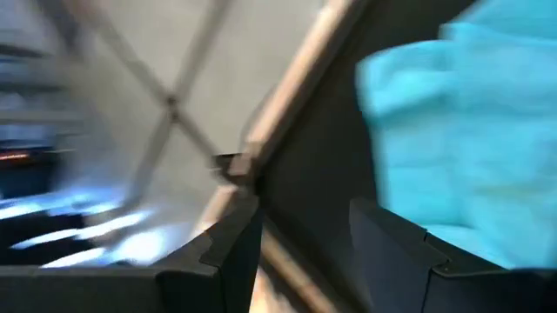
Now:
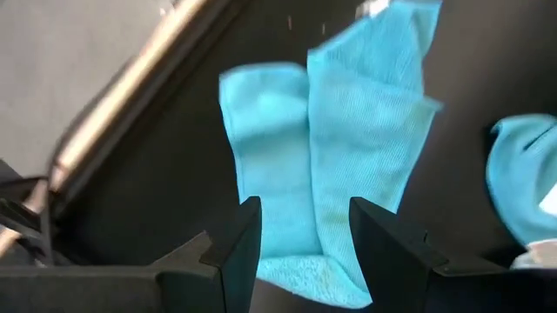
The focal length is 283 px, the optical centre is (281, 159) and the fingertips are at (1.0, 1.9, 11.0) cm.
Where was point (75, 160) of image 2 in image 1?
[263, 138]
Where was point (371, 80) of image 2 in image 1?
[529, 37]
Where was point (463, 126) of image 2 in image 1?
out of view
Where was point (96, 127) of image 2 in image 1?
[270, 119]
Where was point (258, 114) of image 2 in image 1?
[398, 90]
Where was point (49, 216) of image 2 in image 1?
[253, 174]
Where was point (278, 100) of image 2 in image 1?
[417, 75]
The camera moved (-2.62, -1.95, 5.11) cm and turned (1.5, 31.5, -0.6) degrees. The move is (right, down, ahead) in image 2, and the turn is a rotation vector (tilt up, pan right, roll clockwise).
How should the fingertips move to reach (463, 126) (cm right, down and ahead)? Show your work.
Match in image 1: out of view, so can't triangulate
Depth by eye ≈ 26.5 cm
Right of the camera ≈ 17.3 cm
Down from the camera ≈ -3.1 cm
Offset = (right, down, depth) - fingertips = (17.3, -3.1, 26.5) - (1.0, 1.9, 11.0) = (16.3, -5.0, 15.5) cm
Between the fingers? no
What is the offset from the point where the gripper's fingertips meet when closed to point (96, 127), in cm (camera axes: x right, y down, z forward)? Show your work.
Match in image 1: (270, 119)
Lens distortion: small
Corrected for the turn = (270, 119) rotated by (-1.5, -31.5, 0.6) degrees = (93, 118)
Disparity in y = 118 - 127 = -9 px, too small to triangulate
Depth by eye ≈ 26.3 cm
Right of the camera ≈ -17.4 cm
Down from the camera ≈ -3.0 cm
Offset = (right, down, depth) - fingertips = (-17.4, -3.0, 26.3) - (1.0, 1.9, 11.0) = (-18.4, -4.9, 15.3) cm
Between the fingers? no
